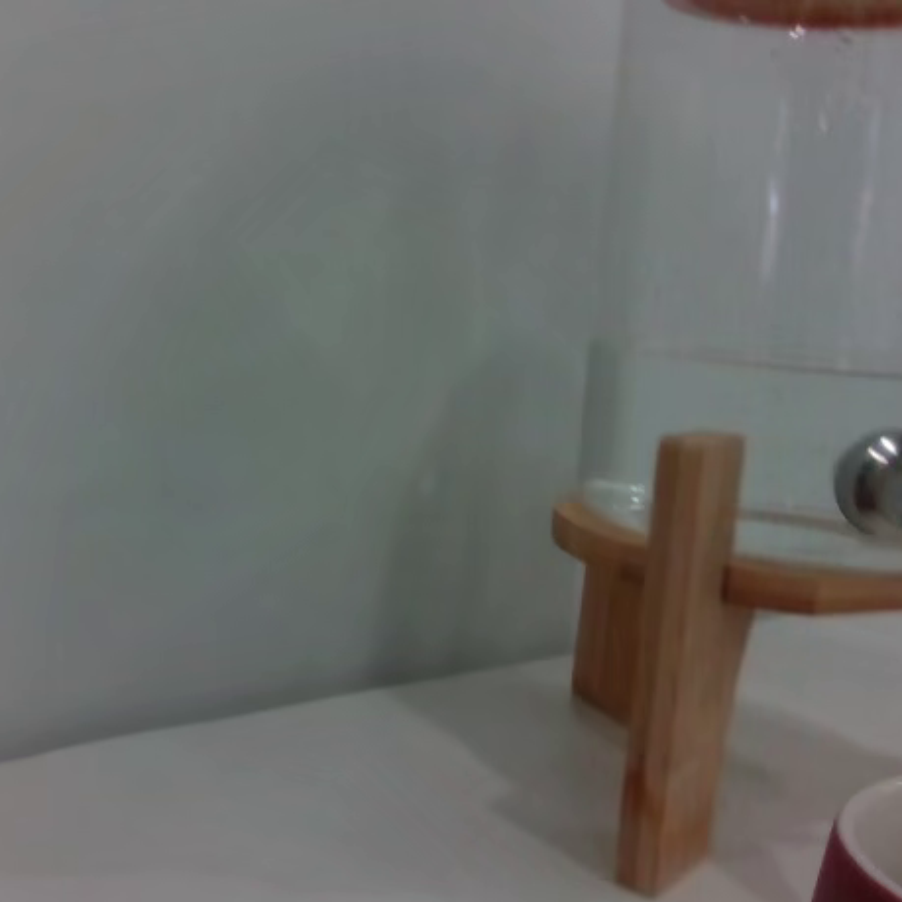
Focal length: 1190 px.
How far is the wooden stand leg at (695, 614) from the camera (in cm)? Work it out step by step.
Actual size ≈ 14.2 cm
Opposite edges: (670, 885), (713, 435)
Apparent size = √((713 - 670)² + (885 - 435)²) = 452 px
Depth = focal length · actual size / apparent size = 1190 · 14.2 / 452 = 37.4 cm
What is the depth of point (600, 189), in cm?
55.5
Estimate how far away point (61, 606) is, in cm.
44.9
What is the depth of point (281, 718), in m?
0.491
